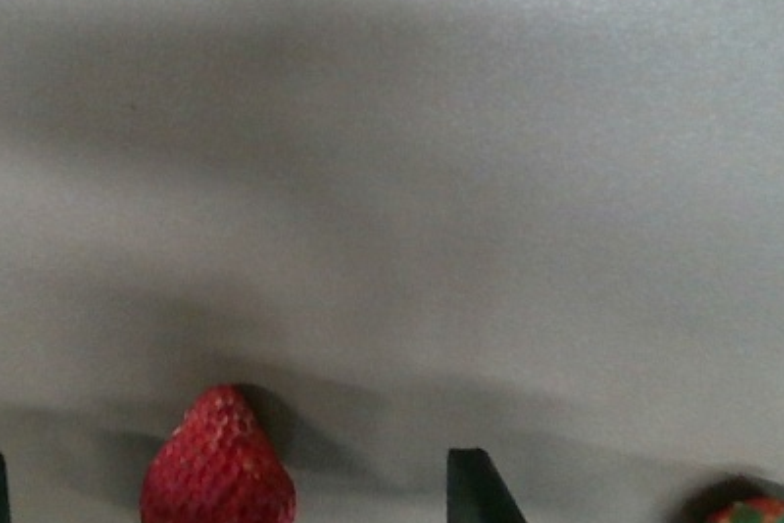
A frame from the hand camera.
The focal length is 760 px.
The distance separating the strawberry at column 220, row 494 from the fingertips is 1.7 cm.
